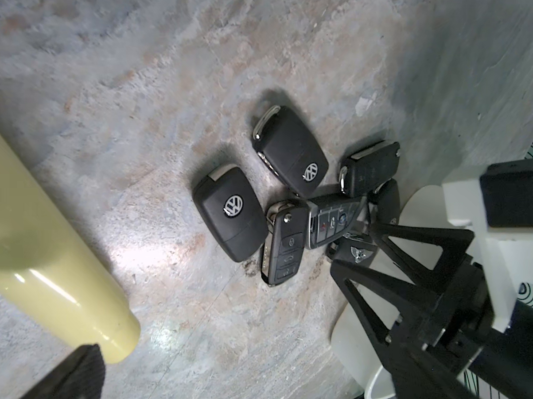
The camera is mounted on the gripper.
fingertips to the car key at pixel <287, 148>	11.6 centimeters
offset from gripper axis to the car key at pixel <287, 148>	2.6 centimeters to the right, then 2.7 centimeters up
